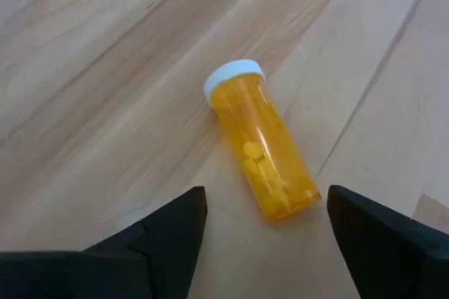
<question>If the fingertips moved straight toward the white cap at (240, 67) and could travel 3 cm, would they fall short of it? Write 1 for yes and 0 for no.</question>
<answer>1</answer>
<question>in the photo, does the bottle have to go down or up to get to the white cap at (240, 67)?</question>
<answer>Up.</answer>
